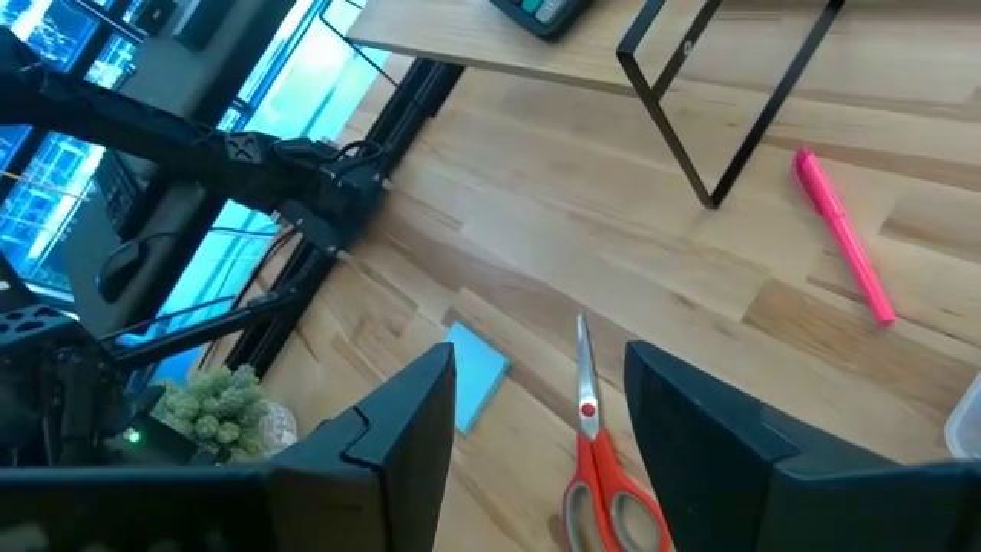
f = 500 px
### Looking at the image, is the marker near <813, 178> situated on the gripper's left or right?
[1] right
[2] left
1

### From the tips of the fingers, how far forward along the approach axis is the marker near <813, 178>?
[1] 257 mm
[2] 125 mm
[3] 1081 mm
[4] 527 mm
1

